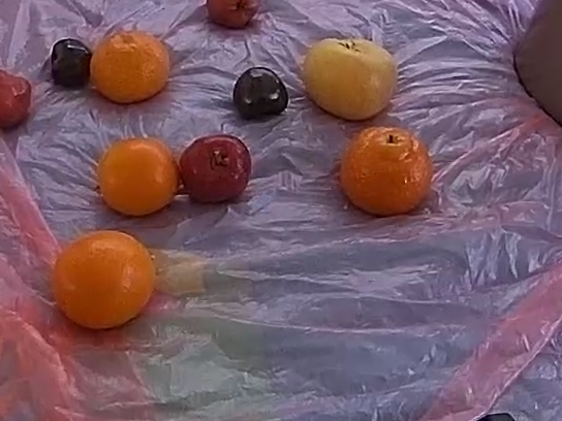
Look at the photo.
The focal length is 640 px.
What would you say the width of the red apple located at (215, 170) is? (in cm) approximately 3.4 cm
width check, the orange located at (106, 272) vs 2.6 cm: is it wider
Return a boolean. true
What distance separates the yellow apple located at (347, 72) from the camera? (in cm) approximately 32.9 cm
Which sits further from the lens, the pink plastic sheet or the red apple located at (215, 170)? the red apple
